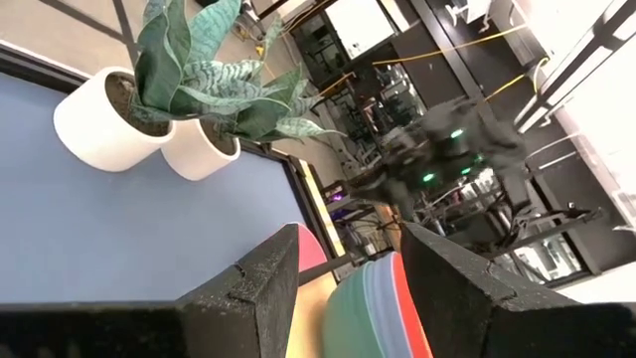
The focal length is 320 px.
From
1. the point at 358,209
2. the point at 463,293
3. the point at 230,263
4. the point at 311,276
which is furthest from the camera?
the point at 358,209

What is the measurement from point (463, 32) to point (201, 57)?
15.256 ft

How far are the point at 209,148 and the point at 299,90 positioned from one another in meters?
0.153

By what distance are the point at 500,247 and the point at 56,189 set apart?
798 millimetres

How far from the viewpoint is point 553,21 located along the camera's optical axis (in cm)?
331.8

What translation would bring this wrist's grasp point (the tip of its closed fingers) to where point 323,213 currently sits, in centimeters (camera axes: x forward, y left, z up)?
(78.7, 0.3, -6.8)

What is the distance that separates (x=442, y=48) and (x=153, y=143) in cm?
454.6

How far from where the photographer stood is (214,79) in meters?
0.353

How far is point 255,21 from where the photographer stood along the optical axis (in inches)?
143.66

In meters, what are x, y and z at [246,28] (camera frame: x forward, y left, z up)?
(3.639, 0.842, 1.744)

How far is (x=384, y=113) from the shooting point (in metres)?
4.142

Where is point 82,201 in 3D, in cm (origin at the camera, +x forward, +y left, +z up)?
(33.8, 25.2, -2.1)

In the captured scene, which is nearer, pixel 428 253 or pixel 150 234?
pixel 428 253

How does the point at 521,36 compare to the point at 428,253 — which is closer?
the point at 428,253

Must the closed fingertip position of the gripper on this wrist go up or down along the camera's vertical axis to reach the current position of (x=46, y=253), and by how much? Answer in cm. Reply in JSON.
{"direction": "down", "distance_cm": 4.5}

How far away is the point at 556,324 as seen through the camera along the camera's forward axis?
0.045m

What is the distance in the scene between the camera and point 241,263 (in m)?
0.075

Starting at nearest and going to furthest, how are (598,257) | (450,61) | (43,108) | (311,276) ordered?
(311,276) < (43,108) < (598,257) < (450,61)

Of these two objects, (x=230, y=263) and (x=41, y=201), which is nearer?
(x=41, y=201)

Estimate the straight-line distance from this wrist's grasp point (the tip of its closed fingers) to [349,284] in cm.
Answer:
22.3

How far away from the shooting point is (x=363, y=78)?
13.811 ft

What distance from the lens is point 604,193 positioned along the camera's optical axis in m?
3.559

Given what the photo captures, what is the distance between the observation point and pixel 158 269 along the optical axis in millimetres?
383

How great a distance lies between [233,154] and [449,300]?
46.9 centimetres

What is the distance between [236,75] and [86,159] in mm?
192

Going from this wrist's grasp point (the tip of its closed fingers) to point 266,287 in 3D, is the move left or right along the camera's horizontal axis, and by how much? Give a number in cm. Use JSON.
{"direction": "left", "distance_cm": 2.1}

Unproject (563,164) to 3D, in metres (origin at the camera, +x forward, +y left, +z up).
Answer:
(3.668, -2.798, 0.198)
